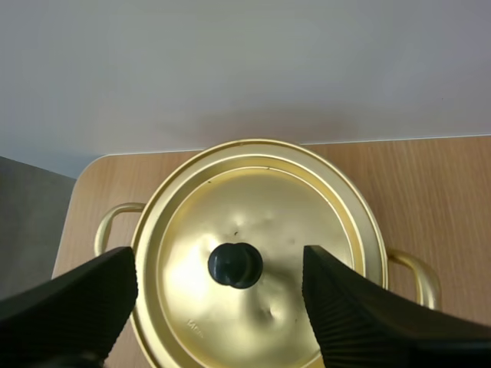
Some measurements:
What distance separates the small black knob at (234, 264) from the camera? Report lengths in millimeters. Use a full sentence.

The camera is separated from the small black knob at (234, 264) by 169 mm.

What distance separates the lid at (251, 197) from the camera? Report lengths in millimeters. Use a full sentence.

The camera is separated from the lid at (251, 197) by 202 mm.

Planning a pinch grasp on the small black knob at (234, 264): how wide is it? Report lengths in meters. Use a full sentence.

Side to side, the width of the small black knob at (234, 264) is about 0.033 m.

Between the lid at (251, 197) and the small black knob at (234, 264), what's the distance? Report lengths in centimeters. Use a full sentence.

The estimated distance from the small black knob at (234, 264) to the lid at (251, 197) is 5.0 cm.

